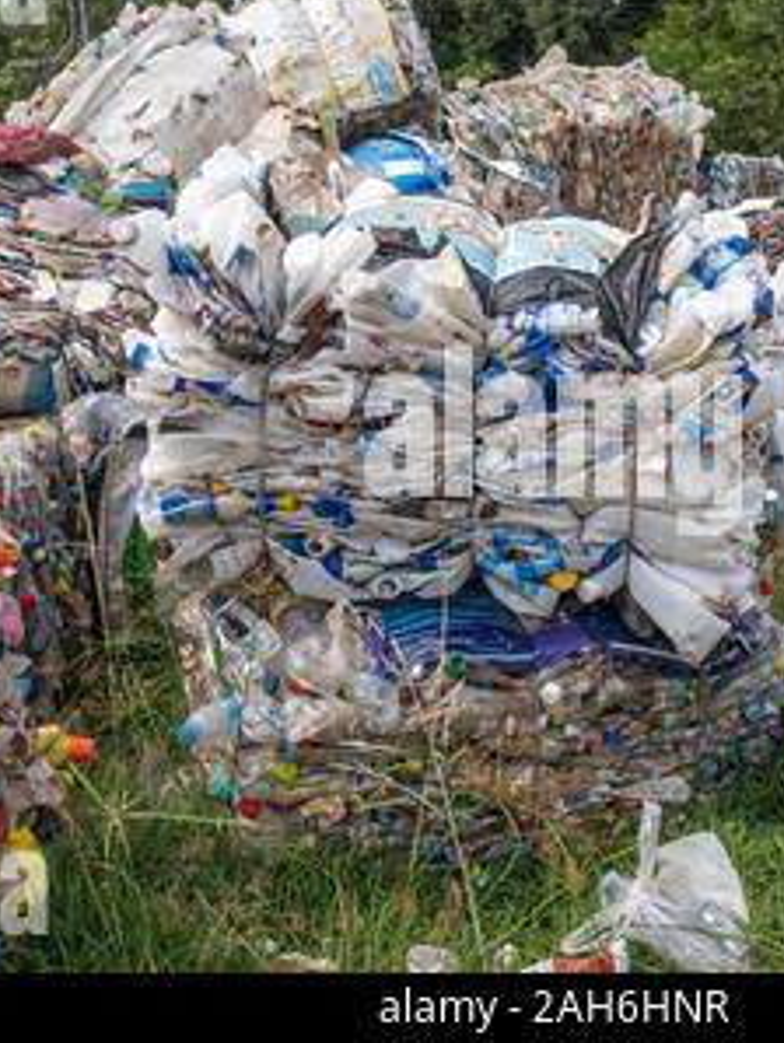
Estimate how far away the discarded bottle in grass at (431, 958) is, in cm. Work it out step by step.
Edges: (405, 958), (458, 959)
Physical size ≈ 7.0 cm
Size in the image = √((458 − 405)² + (959 − 958)²) = 53 px
Focal length ≈ 1540 px
Depth = focal length × physical size ÷ size in the image = 1540 × 7.0 ÷ 53 = 203.4 cm
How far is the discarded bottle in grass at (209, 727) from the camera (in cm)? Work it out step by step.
Edges: (176, 731), (241, 715)
Physical size ≈ 10.4 cm
Size in the image = √((241 − 176)² + (731 − 715)²) = 67 px
Depth = focal length × physical size ÷ size in the image = 1540 × 10.4 ÷ 67 = 239.0 cm
